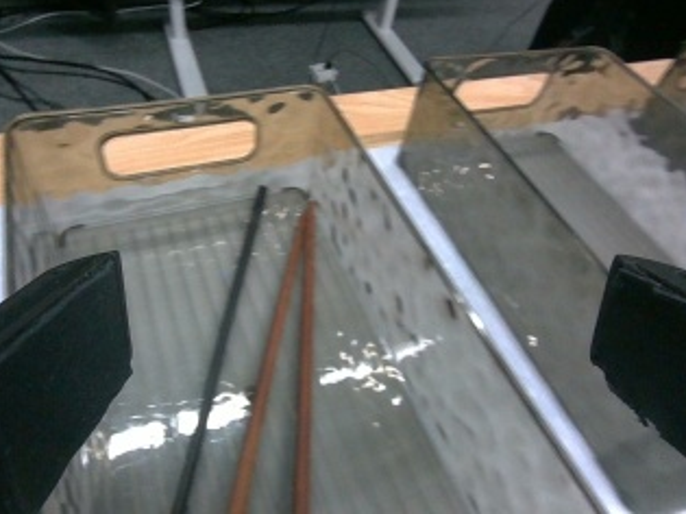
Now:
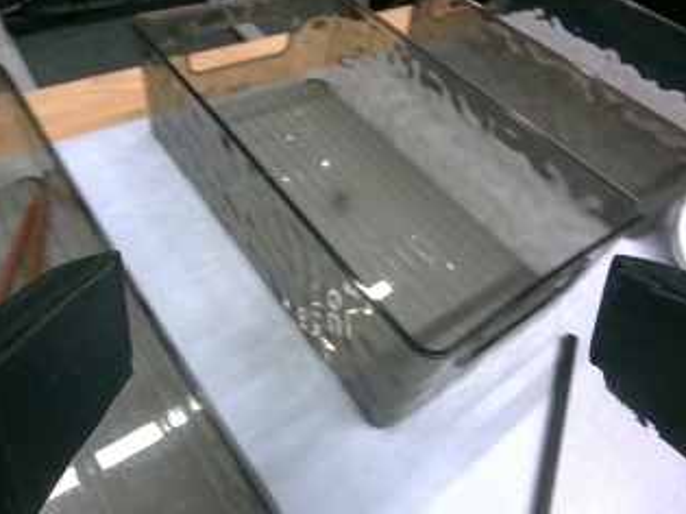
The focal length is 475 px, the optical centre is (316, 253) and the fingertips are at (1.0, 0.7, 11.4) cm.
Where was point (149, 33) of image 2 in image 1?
[438, 74]
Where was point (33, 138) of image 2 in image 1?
[328, 154]
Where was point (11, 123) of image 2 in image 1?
[309, 138]
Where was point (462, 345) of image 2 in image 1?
out of view
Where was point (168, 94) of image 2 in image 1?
[441, 129]
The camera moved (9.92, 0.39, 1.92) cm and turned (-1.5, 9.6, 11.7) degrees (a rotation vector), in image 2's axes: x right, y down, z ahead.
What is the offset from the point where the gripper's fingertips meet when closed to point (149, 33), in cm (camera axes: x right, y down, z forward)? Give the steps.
In image 1: (438, 74)
Lens distortion: small
Corrected for the turn = (438, 74) rotated by (1.5, -9.6, -11.7) degrees = (318, 51)
Parallax in x = 318 - 149 = 169 px
Pixels from centre = 318 - 316 = 2 px
Depth = (focal length * move right - pixels from centre * move ahead) / parallax = (475 * 9.92 - 2 * 1.92) / 169 = (4712 - 3.84) / 169 = 4708.16 / 169 = 27.9 cm
Right of the camera = (x - centre x) * depth / focal length = (149 - 316) * 27.9 / 475 = -9.8 cm
Down from the camera = (y - centre y) * depth / focal length = (33 - 253) * 27.9 / 475 = -12.9 cm
Offset = (right, down, depth) - fingertips = (-9.8, -12.9, 27.9) - (1.0, 0.7, 11.4) = (-10.8, -13.6, 16.5) cm
Between the fingers? no
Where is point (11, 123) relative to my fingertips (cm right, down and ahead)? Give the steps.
In image 1: (309, 138)
Lens distortion: small
Corrected for the turn = (309, 138) rotated by (1.5, -9.6, -11.7) degrees = (203, 134)
Parallax in x = 203 - 11 = 192 px
Pixels from centre = 203 - 316 = -113 px
Depth = (focal length * move right - pixels from centre * move ahead) / parallax = (475 * 9.92 - (-113) * 1.92) / 192 = (4712 - (-216.96)) / 192 = 4928.96 / 192 = 25.7 cm
Right of the camera: about -16.6 cm
Down from the camera: about -7.2 cm
Offset = (right, down, depth) - fingertips = (-16.6, -7.2, 25.7) - (1.0, 0.7, 11.4) = (-17.6, -7.9, 14.3) cm
Between the fingers? no
